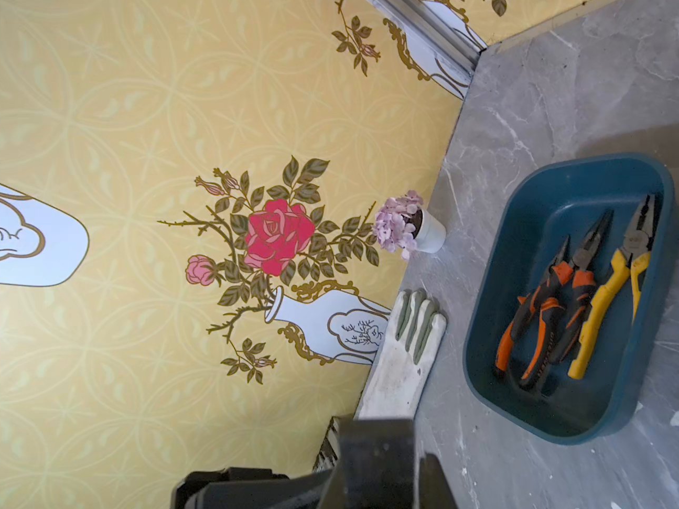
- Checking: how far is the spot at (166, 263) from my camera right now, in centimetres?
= 57.2
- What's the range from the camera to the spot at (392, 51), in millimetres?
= 641
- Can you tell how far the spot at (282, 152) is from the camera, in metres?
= 0.607
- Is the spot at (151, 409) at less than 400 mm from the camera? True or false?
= false
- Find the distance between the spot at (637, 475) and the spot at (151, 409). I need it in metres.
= 0.641
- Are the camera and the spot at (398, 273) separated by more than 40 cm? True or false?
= true
